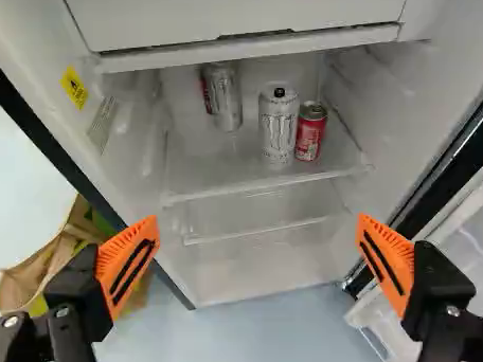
Guess the length of the taller silver can at (279, 100). No need to be exact. Answer in a sentence.
The object referred to as the taller silver can at (279, 100) is roughly 6 inches long.
Report the point-to-point distance between the taller silver can at (279, 100) and the fridge at (427, 18). No need to be exact. Answer in a sentence.
The real-world distance between the taller silver can at (279, 100) and the fridge at (427, 18) is approximately 8 inches.
Which is the more faraway one, the fridge at (427, 18) or the red can at (311, 112)? Answer in a sentence.
In terms of distance to the camera, between the fridge at (427, 18) and the red can at (311, 112) the larger belongs to the red can.
In the real world, how wide is the taller silver can at (279, 100)? No need to be exact. Answer in a sentence.
To fit around the taller silver can at (279, 100), the fingers should spread 2 inches.
What is the depth value of the taller silver can at (279, 100)? No need to be exact. Answer in a sentence.
Looking through the camera, the taller silver can at (279, 100) is about 15 inches away.
